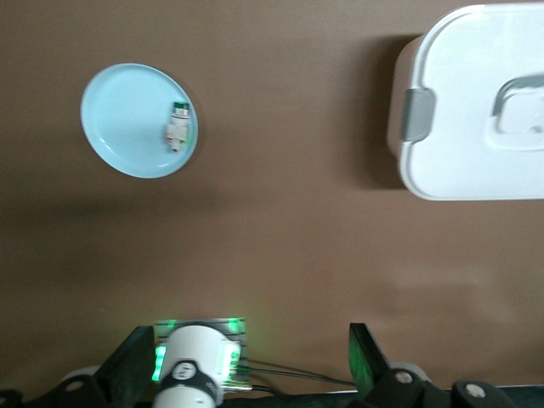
Find the box. Give the pixel, then the depth in m.
[476, 110], 0.409 m
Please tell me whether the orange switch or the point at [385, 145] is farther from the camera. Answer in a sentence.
I can't spot any orange switch.
Depth reading at the point at [75, 278]? Answer in a sentence.
Its depth is about 0.675 m.
